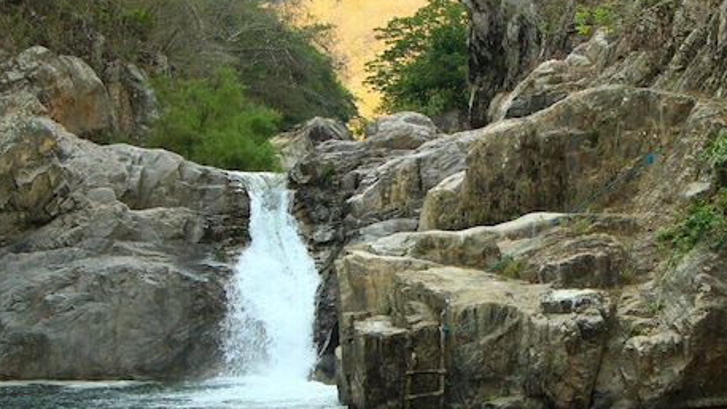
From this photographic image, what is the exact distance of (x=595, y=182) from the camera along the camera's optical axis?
67.2ft

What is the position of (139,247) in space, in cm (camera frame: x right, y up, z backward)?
(-395, -76, -2409)

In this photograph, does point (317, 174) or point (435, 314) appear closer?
point (435, 314)

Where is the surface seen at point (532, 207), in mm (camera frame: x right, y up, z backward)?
(2618, -50, -21011)

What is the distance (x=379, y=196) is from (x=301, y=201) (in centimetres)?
267

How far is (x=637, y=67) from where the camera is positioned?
2419 cm

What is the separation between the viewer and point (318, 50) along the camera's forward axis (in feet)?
175

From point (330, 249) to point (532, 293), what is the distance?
28.1 feet

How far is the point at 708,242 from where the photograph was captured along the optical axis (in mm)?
17346

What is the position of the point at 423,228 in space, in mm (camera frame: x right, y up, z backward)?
(998, -394, -22354)

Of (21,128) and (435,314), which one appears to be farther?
(21,128)

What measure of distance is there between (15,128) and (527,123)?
9942 mm

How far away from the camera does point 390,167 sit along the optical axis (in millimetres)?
25373

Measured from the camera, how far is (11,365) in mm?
22589

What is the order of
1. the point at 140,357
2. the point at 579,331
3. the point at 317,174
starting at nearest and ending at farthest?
1. the point at 579,331
2. the point at 140,357
3. the point at 317,174

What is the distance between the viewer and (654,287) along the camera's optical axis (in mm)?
17427

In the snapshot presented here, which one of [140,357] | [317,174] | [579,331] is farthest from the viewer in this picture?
[317,174]

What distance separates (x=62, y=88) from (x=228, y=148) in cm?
514

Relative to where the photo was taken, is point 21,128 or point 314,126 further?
point 314,126

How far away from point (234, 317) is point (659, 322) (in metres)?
8.97

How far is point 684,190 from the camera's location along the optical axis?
18.6 m

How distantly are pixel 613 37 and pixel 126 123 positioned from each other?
1214 cm

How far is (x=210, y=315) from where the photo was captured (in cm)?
2350
